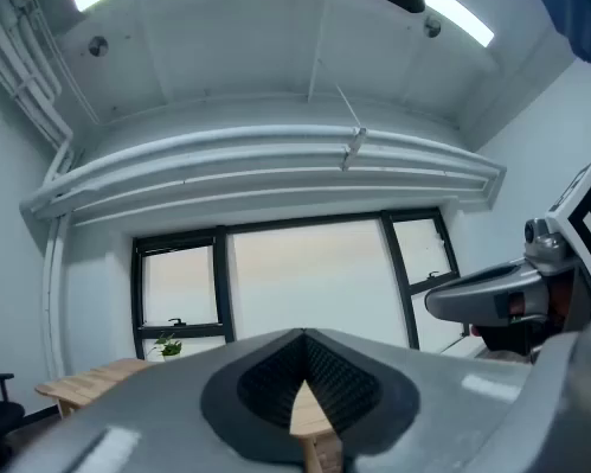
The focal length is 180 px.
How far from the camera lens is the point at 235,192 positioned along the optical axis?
1398 mm

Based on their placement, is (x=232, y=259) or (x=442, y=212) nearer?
(x=232, y=259)

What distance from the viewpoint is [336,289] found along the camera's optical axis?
1.56 meters

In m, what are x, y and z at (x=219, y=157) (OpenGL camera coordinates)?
(-0.500, 0.525, -1.080)

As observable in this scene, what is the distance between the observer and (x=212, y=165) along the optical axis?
1.10 meters

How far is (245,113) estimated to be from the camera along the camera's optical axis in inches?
62.62

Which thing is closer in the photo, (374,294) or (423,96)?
(374,294)

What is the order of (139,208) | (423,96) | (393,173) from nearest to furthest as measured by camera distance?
(139,208) < (393,173) < (423,96)

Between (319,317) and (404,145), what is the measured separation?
1563 millimetres

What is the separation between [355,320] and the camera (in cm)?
148.4

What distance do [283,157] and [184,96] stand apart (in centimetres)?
155.3

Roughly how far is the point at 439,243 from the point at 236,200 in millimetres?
2308

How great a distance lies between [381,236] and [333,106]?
5.171 feet

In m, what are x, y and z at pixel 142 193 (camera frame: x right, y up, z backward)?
(-1.268, 0.359, -1.212)

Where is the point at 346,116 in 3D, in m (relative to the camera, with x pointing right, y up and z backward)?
(0.559, 1.339, -1.739)

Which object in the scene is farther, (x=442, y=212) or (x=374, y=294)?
(x=442, y=212)

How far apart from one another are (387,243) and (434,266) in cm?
68.2

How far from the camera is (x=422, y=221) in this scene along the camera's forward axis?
1882 millimetres

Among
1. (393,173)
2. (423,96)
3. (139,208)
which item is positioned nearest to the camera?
(139,208)

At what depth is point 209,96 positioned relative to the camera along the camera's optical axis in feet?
5.21

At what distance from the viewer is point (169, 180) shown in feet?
3.66

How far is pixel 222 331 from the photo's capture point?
1.30m

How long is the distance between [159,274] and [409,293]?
7.861 ft
